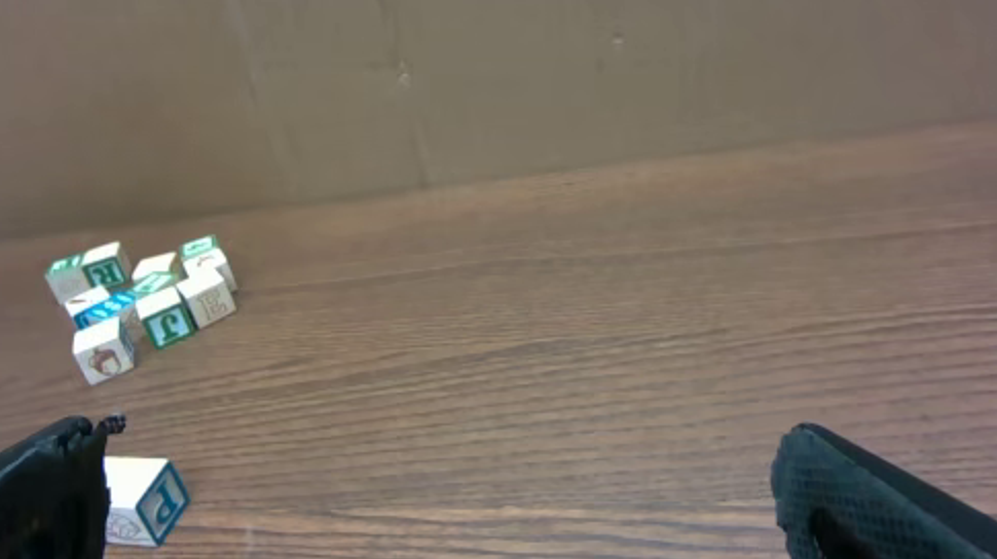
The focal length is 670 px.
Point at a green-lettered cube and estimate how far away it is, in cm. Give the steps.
Pixel: (163, 309)
Edges: (154, 294), (177, 340)
Apparent span = sqrt((177 - 154)^2 + (340 - 294)^2) = 51 px
Physical span: about 3.8 cm
Depth = focal length * physical span / apparent span = 670 * 3.8 / 51 = 49.9 cm
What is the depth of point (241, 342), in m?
0.473
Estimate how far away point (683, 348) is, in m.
0.374
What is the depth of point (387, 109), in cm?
63.0
